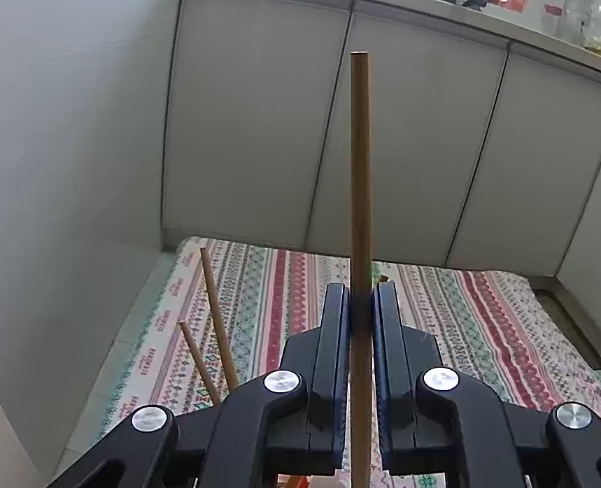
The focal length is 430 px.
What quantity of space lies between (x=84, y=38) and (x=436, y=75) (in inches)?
30.68

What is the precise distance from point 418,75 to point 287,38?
322mm

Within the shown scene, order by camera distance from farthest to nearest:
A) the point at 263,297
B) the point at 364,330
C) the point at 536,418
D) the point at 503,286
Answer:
the point at 503,286
the point at 263,297
the point at 364,330
the point at 536,418

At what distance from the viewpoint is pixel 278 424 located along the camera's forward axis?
0.260 feet

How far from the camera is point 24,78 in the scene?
40.9 cm

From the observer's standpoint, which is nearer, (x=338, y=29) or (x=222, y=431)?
(x=222, y=431)

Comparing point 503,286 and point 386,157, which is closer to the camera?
point 503,286

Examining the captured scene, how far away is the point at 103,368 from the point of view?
811 mm

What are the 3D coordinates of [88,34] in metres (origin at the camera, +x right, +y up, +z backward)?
(-0.327, 0.292, -0.527)

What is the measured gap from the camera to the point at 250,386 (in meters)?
0.085

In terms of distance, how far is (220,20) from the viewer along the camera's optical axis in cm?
88.8

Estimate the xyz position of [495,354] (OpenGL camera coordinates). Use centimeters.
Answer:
(26.1, -16.0, -53.8)

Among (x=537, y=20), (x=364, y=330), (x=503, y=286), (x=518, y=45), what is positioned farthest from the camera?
(x=537, y=20)

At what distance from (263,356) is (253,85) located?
68.9 cm

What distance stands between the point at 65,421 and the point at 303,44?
36.35 inches

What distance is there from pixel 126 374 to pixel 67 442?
382 millimetres

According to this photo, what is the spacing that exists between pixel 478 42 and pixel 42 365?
3.661 ft

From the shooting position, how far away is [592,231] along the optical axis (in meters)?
1.059

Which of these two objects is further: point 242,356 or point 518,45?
point 518,45

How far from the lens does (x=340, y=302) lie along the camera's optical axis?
11.3cm

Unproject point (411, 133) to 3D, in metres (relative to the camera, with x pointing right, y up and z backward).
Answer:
(0.272, 0.272, -1.010)

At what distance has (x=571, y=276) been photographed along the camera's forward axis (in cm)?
115.0

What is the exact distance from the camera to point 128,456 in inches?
2.58
